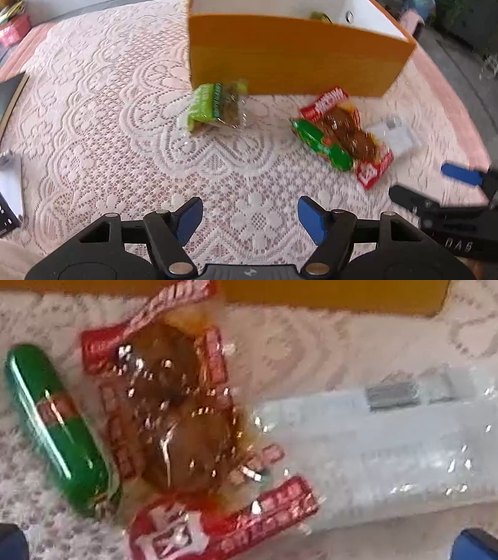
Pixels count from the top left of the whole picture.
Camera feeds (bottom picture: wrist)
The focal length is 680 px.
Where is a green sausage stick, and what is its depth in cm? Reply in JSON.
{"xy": [63, 433], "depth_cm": 22.7}
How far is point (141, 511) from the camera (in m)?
0.223
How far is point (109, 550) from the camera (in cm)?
22.0
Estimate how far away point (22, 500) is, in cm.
23.4
